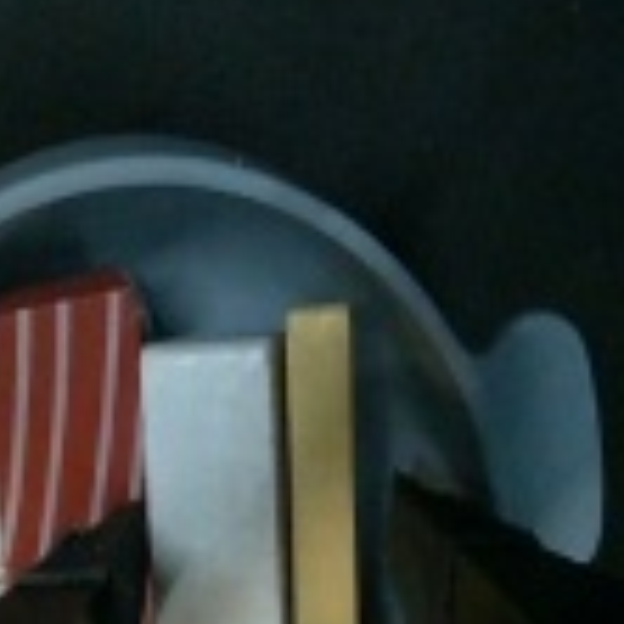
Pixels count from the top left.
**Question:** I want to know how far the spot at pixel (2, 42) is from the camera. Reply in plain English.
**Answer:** It's about 15.8 cm away.

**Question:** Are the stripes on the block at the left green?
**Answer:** No, they are whitish

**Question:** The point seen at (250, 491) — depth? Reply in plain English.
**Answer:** That's 13.6 cm.

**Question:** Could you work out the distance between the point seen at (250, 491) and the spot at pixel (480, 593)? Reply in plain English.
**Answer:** Approximately 4.2 cm.

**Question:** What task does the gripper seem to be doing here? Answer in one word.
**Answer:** Grasping

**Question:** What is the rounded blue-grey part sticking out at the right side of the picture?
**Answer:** A handle of the container

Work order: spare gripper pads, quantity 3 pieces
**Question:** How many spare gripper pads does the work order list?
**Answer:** The work order lists 3 pieces.

